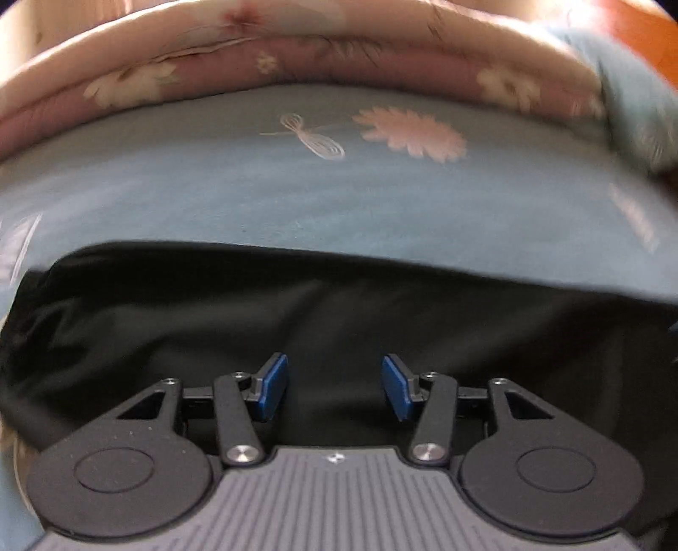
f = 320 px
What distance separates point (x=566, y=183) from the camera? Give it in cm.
The camera is 35.3 centimeters from point (x=566, y=183).
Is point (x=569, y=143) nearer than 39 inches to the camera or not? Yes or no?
yes
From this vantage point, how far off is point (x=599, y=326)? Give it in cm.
20.0 centimeters, roughly.
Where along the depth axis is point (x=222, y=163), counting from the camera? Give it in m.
Roughly 0.304 meters from the viewpoint.
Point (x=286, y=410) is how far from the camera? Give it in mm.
151 millimeters from the camera.
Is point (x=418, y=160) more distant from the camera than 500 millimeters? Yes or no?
no
